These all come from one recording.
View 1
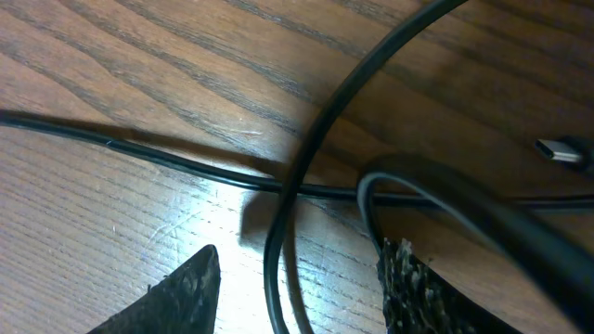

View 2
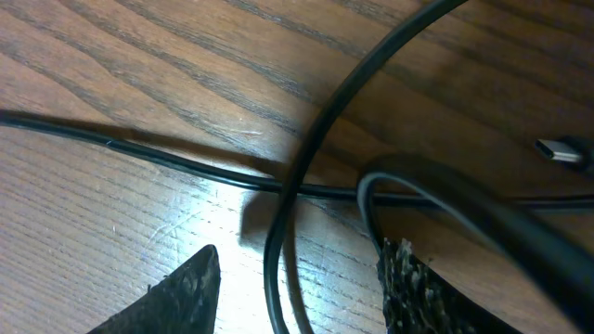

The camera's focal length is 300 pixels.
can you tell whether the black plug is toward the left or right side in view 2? Right.
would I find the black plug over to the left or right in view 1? Right.
